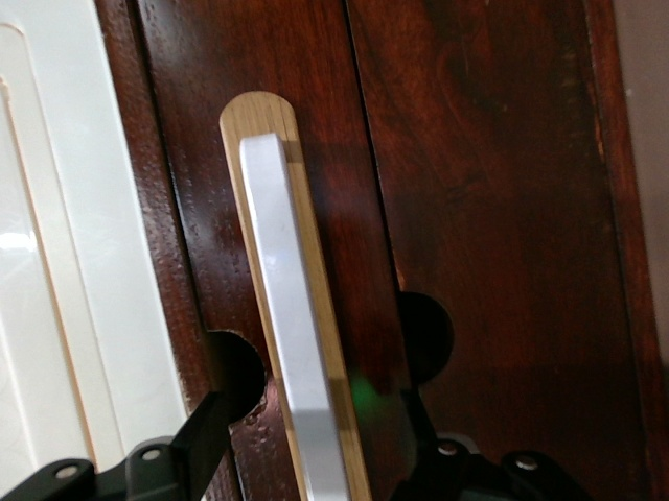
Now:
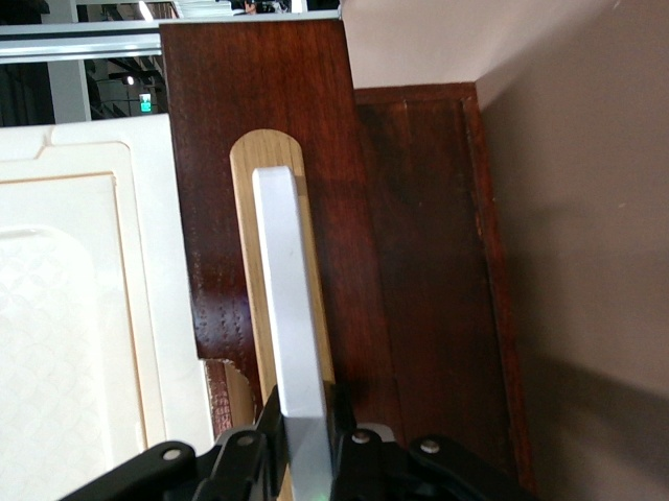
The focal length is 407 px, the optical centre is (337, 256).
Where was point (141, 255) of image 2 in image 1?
[64, 211]
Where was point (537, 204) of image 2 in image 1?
out of view
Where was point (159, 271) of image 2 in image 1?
[95, 237]
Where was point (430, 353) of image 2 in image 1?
[523, 342]
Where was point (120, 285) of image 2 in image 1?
[36, 261]
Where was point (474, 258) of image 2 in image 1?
[590, 192]
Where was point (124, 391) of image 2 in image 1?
[60, 423]
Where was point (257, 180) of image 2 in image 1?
moved
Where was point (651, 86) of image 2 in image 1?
out of view
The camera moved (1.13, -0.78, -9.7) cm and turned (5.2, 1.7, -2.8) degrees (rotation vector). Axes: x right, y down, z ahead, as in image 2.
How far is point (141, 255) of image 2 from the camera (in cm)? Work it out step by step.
In image 1: (64, 211)
Lens distortion: small
Without the rotation = (64, 211) rotated by (-5.2, -1.7, 2.8) degrees = (50, 234)
Disparity in x = 50 − 141 = -91 px
Pixels from centre = 50 − 337 = -287 px
Depth = (focal length × move right − pixels from centre × move ahead) ÷ disparity = (407 × 1.13 − (-287) × (-9.7)) ÷ (-91) = (459.91 − 2783.9) ÷ (-91) = -2323.99 ÷ (-91) = 25.5 cm
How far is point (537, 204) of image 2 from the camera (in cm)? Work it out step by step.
In image 1: out of view, so can't triangulate
Depth by eye ≈ 22.3 cm
